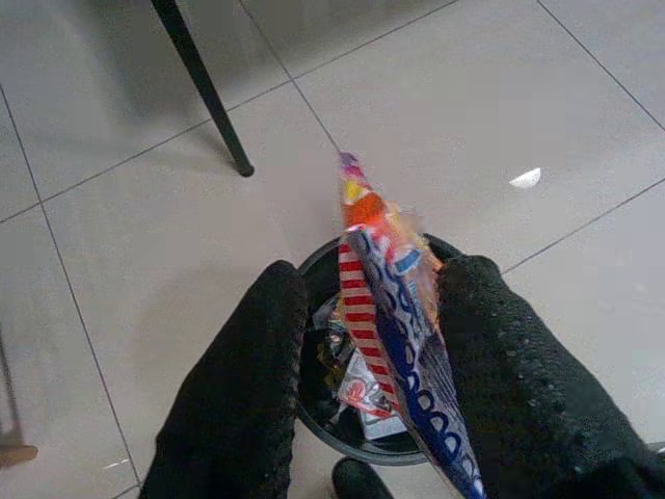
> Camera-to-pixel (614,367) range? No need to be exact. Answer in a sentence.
The distance between the camera and pixel (614,367) comes out to 61 cm.
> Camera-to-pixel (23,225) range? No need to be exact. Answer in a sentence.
The distance between the camera and pixel (23,225) comes out to 72 cm.
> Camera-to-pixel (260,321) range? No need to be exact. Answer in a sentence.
The distance between the camera and pixel (260,321) comes out to 7 cm.
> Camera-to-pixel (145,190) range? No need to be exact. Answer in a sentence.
The distance between the camera and pixel (145,190) comes out to 73 cm.
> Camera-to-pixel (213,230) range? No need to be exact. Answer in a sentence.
The distance between the camera and pixel (213,230) comes out to 71 cm.
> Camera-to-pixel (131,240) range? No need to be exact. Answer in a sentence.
The distance between the camera and pixel (131,240) comes out to 70 cm.
